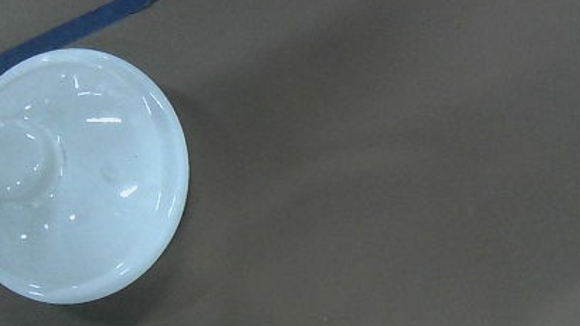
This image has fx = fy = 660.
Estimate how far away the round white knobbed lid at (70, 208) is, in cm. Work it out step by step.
True size ≈ 10.4 cm
Edges: (70, 50), (70, 302)
Apparent size = 302 − 50 = 252 px
Distance from the camera = focal length × true size ÷ apparent size = 660 × 10.4 ÷ 252 = 27.2 cm
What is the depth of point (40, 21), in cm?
29.9
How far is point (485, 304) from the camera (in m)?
0.258
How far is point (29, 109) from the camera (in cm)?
26.8
